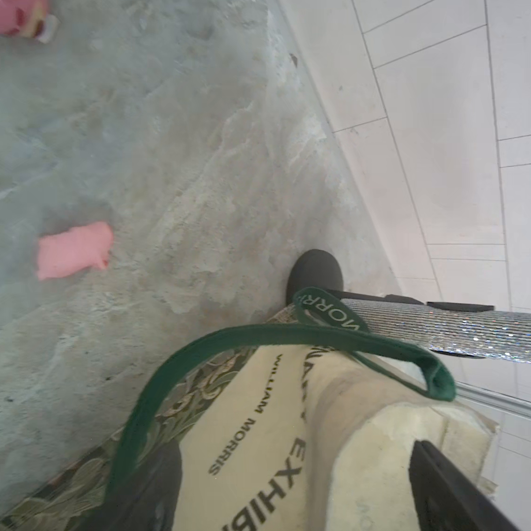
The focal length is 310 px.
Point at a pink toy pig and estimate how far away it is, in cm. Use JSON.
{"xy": [76, 250], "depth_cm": 20.6}
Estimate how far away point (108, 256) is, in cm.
24.0
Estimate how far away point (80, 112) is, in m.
0.218
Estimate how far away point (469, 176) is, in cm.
44.7
